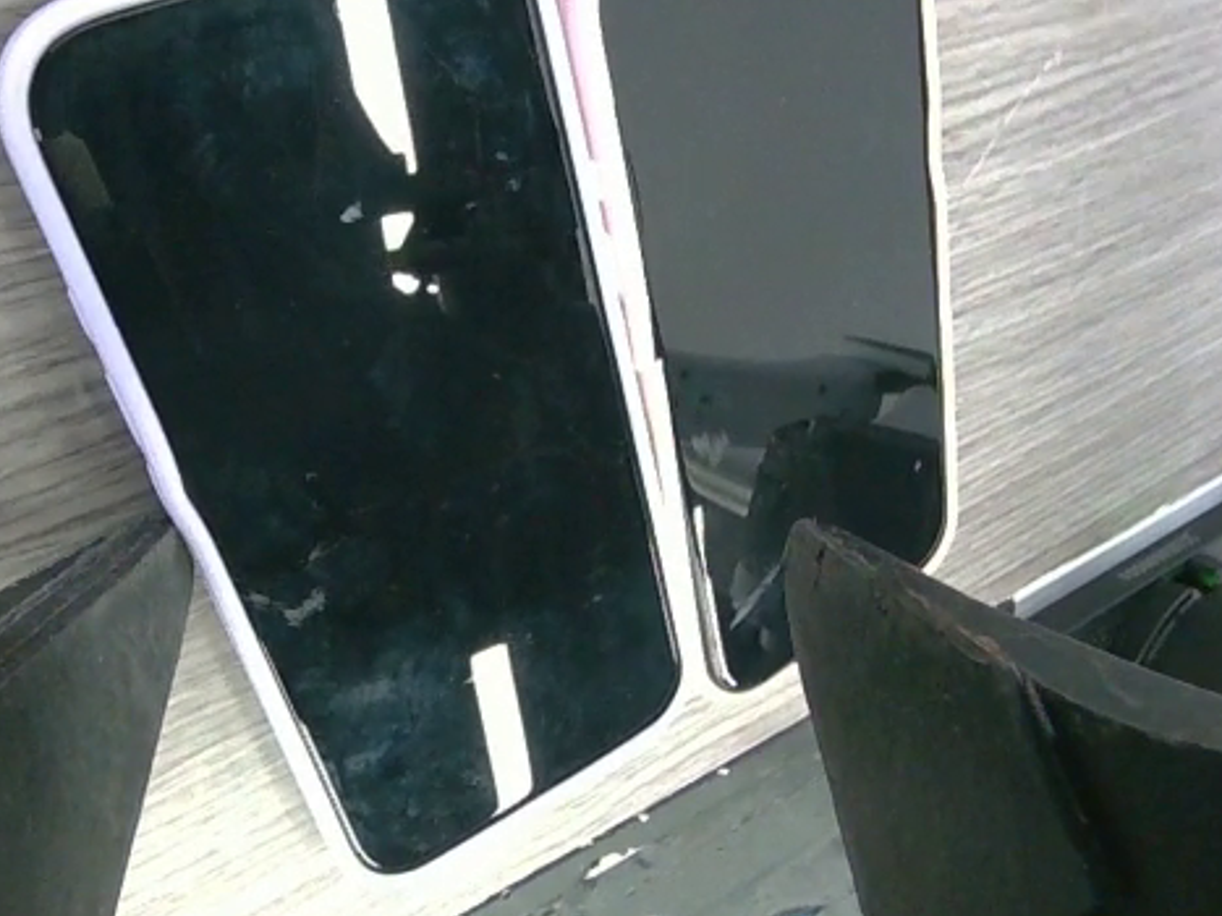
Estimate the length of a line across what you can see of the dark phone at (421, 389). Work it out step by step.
True span: about 6.8 cm
Edges: (180, 470), (604, 328)
Apparent span = sqrt((604 - 180)^2 + (470 - 328)^2) = 447 px
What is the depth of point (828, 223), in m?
0.183
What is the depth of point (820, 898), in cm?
26.5
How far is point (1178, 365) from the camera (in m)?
0.278
